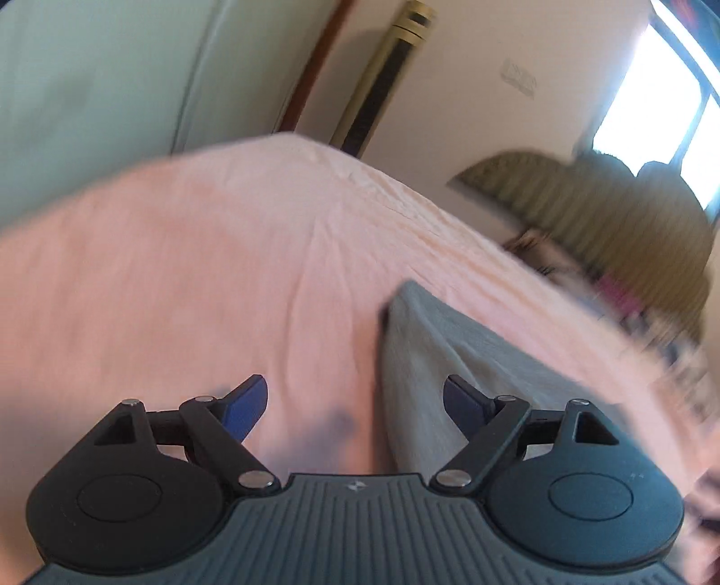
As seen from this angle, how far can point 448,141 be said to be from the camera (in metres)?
1.16

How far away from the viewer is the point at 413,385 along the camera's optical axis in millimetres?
210

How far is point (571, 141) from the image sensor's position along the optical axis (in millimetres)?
1054

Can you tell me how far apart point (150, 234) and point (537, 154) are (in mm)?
1334

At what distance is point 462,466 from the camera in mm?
64

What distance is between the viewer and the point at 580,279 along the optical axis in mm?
1010

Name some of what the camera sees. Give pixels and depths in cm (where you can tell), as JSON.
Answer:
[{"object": "small grey garment", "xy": [431, 355]}, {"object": "pink bedsheet", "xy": [202, 269], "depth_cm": 22.9}]

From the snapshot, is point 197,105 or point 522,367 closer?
point 522,367

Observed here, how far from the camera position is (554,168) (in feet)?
3.62

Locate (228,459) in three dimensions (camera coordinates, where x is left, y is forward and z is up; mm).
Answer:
(29, 66, -36)

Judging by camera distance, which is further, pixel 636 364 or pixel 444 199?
pixel 444 199

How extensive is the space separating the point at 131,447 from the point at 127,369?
0.363 ft

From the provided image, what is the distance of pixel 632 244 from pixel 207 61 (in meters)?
1.72

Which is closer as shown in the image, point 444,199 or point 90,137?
point 90,137

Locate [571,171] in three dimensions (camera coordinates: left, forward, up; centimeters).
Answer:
(-86.3, 108.7, 52.1)

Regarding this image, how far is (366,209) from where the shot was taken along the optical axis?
44.7 cm

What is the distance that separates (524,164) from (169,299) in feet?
4.34

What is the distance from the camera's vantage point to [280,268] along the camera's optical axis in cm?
27.4
